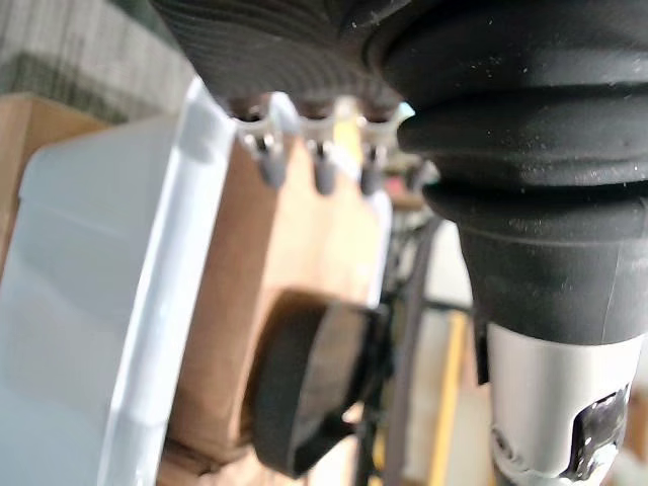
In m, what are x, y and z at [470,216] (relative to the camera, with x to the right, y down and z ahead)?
(0.027, -0.008, 0.062)

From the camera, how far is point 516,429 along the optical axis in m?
0.079

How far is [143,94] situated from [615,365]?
0.719 m

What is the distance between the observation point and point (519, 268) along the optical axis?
0.203 feet

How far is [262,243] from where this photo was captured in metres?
0.207

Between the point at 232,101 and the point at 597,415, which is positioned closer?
the point at 597,415

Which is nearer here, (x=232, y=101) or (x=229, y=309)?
(x=232, y=101)

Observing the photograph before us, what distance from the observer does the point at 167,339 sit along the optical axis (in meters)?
0.161

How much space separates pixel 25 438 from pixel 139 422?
0.102 meters

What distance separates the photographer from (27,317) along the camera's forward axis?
0.208m

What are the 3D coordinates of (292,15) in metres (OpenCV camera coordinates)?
(-0.009, -0.050, 0.064)

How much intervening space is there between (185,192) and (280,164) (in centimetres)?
5.5

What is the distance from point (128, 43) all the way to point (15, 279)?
495mm

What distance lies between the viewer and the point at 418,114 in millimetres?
66

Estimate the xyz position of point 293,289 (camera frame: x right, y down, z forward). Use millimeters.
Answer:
(-33, 28, 246)

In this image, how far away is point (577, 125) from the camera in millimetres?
45

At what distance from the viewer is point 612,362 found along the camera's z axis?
6.5 cm

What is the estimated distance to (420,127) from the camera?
64 millimetres

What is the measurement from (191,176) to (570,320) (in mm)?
171

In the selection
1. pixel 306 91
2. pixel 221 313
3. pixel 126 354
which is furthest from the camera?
pixel 221 313

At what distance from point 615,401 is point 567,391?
12 mm

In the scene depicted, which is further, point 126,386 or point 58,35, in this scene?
point 58,35

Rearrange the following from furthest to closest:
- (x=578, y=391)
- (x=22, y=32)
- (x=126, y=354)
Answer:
1. (x=22, y=32)
2. (x=126, y=354)
3. (x=578, y=391)
